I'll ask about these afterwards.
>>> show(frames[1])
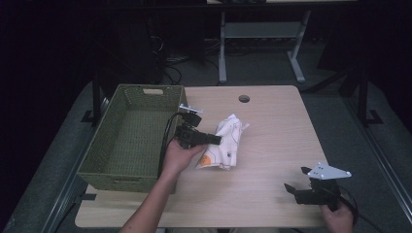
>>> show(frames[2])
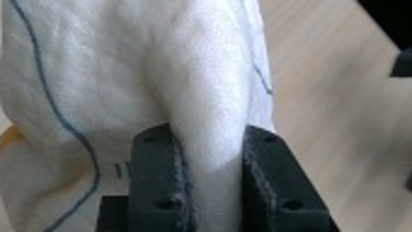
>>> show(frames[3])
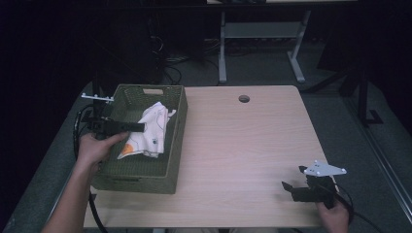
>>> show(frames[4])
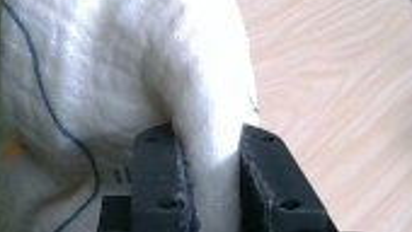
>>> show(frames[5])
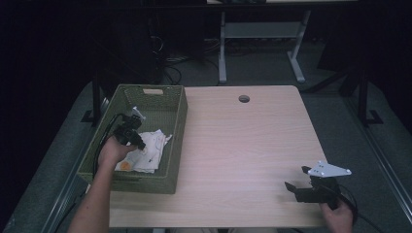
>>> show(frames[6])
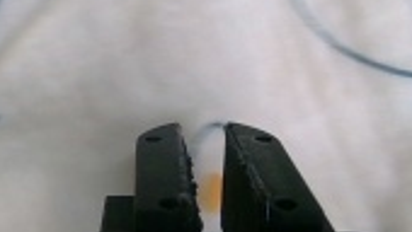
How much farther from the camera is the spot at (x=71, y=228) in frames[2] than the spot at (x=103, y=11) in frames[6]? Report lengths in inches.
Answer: 1.0 inches.
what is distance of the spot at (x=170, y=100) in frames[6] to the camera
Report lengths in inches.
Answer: 4.2 inches.
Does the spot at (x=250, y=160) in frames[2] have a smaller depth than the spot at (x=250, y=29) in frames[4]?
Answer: Yes.
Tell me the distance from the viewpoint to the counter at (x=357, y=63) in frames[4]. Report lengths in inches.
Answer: 20.4 inches.
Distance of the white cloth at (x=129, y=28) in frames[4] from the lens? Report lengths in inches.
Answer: 4.2 inches.
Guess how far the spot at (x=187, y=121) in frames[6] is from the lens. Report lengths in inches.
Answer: 4.4 inches.
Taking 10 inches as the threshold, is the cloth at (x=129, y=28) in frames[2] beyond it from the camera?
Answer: No.
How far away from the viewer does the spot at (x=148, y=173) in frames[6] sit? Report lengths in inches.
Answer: 3.4 inches.
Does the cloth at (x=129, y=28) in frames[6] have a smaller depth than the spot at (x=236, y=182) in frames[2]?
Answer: No.
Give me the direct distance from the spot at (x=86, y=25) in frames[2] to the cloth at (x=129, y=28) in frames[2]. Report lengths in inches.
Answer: 0.4 inches.
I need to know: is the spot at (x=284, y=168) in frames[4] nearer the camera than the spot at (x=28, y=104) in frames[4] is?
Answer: Yes.
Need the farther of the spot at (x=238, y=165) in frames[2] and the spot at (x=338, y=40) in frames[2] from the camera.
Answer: The spot at (x=338, y=40) in frames[2].
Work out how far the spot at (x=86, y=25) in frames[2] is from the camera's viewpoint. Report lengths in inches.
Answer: 4.4 inches.
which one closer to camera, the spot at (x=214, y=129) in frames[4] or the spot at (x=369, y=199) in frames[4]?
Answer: The spot at (x=214, y=129) in frames[4].
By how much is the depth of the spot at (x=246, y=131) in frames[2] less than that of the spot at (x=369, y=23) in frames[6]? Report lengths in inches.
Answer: 1.1 inches.
